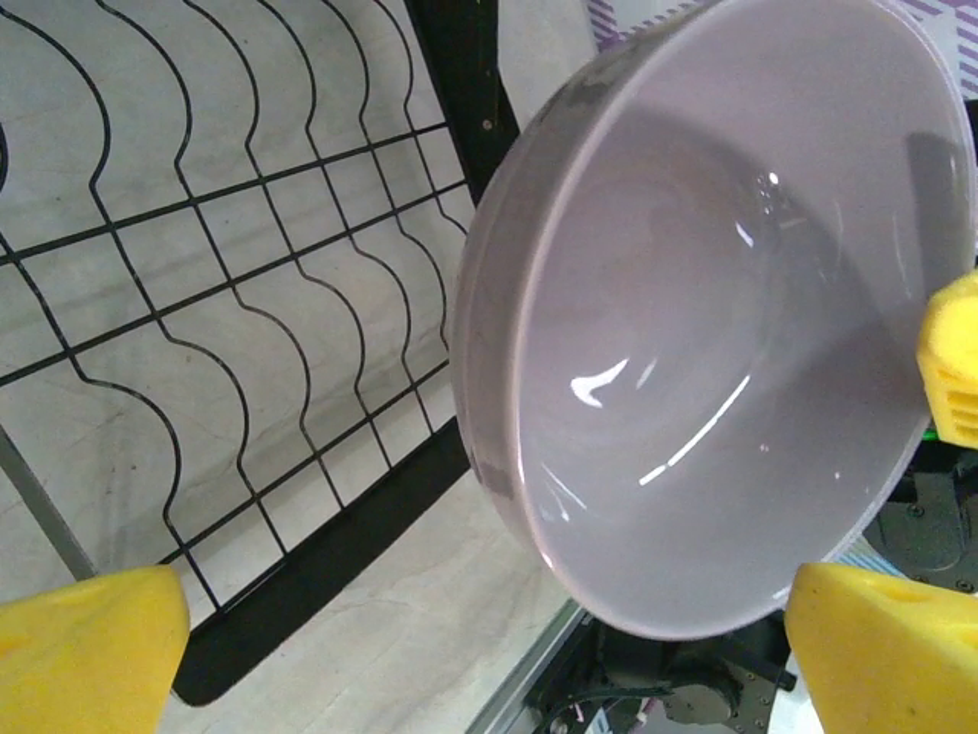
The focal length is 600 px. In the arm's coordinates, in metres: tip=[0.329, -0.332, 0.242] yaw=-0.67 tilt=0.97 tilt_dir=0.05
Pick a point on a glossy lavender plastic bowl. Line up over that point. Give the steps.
Glossy lavender plastic bowl: pixel (714, 237)
Spot straight below the gripper: (77, 504)
Error right in the picture ≈ 0.106 m
Error up in the picture ≈ 0.085 m
Picture right, in the arm's axes = (cos(yaw), sin(yaw)) = (cos(-0.67), sin(-0.67)) = (0.784, -0.621)
Picture up, in the arm's axes = (-sin(yaw), cos(yaw)) = (0.621, 0.784)
Move = error right * picture right + error up * picture up = 0.106 * (0.784, -0.621) + 0.085 * (0.621, 0.784) = (0.136, 0.001) m
New position = tip + move = (0.329, -0.332) + (0.136, 0.001) = (0.465, -0.331) m
Length of the move = sqrt(0.136^2 + 0.001^2) = 0.136 m
Lined up before the move (within 0.02 m)? 0.136 >= 0.02, so no
